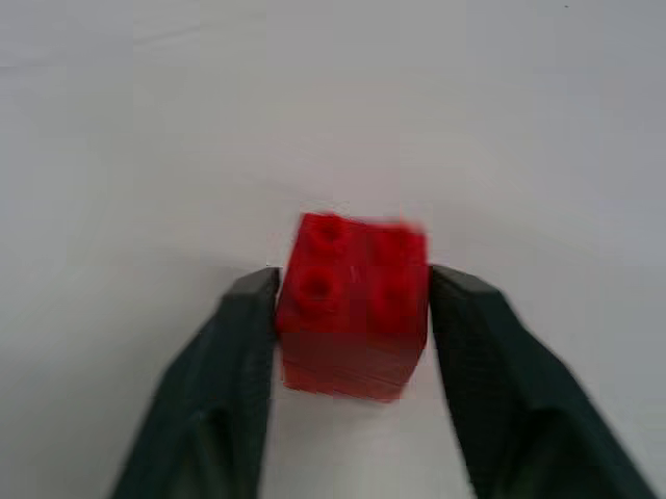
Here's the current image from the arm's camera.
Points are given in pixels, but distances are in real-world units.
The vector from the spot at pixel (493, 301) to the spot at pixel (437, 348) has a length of 2.3 centimeters.
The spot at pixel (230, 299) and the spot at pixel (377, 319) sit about 3.0 centimeters from each other.
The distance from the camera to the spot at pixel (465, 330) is 7.6 centimeters.
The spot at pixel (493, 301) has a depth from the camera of 7.4 centimeters.
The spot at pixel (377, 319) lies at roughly 8.6 centimeters from the camera.
